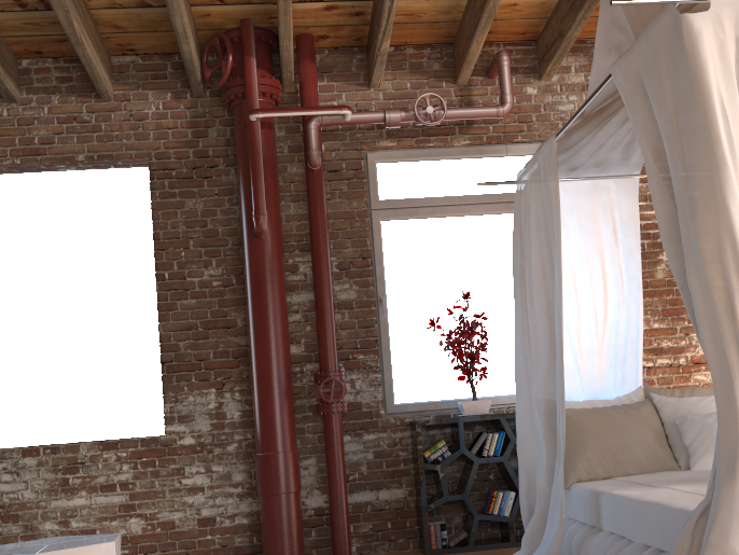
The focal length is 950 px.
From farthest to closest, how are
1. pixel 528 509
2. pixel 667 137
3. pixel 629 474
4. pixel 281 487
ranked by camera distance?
pixel 281 487 > pixel 528 509 > pixel 629 474 > pixel 667 137

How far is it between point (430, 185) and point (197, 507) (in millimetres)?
2626

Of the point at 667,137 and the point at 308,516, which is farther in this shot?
the point at 308,516

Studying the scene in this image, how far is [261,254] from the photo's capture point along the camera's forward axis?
19.6ft

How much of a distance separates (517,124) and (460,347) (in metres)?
1.65

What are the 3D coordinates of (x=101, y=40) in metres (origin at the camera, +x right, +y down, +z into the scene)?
(-1.67, -1.46, 6.13)

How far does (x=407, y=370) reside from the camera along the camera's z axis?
6339mm

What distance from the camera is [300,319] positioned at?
6247mm

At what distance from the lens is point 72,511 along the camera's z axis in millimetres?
5962

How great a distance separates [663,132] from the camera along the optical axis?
3183 millimetres

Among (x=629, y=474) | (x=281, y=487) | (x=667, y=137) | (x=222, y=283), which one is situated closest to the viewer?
(x=667, y=137)

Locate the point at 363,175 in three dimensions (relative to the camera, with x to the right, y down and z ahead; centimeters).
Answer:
(-4, -68, 643)

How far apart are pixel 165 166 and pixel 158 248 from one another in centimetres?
54

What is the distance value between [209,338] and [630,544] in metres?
3.30

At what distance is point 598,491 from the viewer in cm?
415

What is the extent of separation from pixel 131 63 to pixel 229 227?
126 centimetres

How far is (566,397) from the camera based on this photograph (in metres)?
5.00

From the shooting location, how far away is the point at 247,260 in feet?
19.7

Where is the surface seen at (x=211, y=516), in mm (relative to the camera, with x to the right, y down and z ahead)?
(-1003, 1529, 6017)

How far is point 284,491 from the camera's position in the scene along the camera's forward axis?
5.76 m

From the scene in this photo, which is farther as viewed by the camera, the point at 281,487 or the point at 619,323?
the point at 281,487

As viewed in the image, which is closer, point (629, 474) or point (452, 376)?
point (629, 474)

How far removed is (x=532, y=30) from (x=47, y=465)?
167 inches
